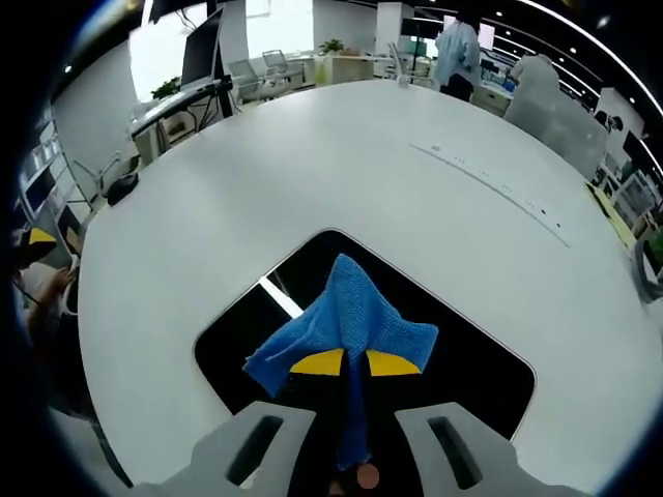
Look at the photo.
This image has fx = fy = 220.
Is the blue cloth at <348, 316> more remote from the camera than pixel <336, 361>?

yes

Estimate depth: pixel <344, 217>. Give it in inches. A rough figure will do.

8

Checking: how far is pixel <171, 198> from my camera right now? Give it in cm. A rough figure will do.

24

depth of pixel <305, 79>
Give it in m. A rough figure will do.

3.29

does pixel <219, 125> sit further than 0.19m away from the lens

yes

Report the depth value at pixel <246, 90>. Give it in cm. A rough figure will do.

182

